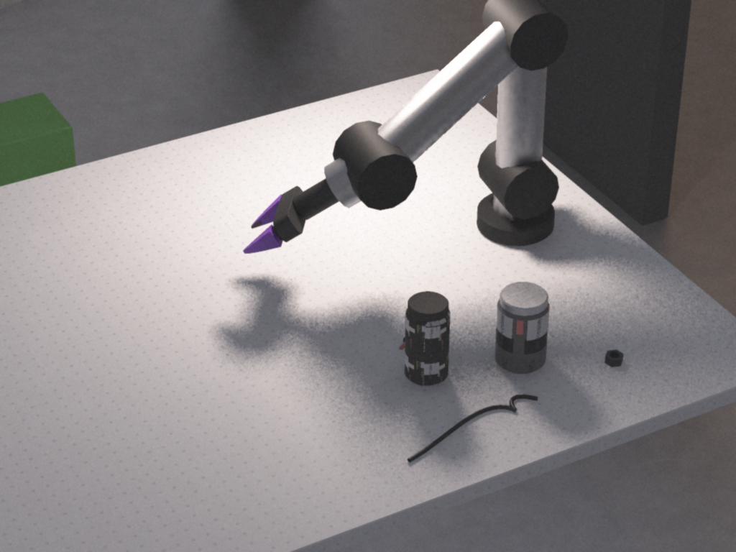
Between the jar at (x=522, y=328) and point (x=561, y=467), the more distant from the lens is point (x=561, y=467).
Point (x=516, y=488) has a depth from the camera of 13.6 ft.
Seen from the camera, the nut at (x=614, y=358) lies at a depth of 9.8 ft.
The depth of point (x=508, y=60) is 10.0 ft.
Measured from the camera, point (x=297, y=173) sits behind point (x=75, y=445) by 2.0 ft.
